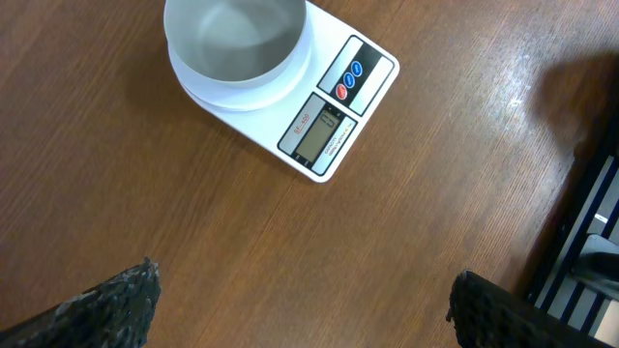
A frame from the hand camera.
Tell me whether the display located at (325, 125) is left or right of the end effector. From what I can see, right.
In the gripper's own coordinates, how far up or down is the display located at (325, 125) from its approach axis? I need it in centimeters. It's 2.3 cm down.
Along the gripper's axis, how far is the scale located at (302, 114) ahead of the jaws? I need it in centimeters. Close to 23.8 cm.
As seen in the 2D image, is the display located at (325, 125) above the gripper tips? Yes.
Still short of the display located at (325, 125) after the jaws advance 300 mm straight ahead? No
